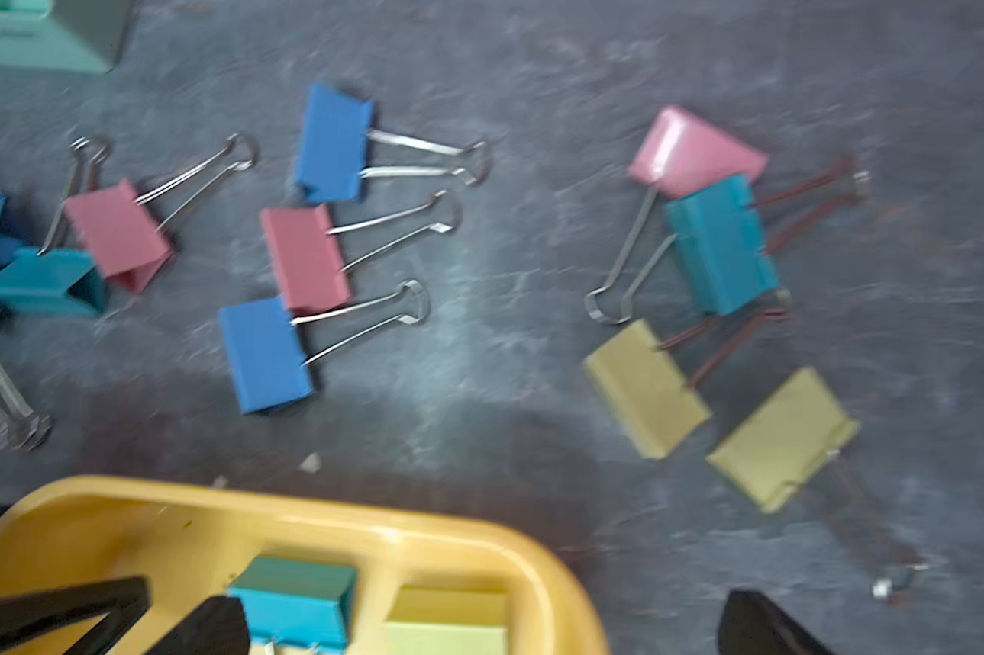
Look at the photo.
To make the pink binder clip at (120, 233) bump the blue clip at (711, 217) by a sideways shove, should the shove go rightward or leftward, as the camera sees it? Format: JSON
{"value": "rightward"}
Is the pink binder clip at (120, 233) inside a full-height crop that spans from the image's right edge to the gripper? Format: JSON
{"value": "no"}
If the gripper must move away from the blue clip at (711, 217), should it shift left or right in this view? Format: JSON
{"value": "left"}
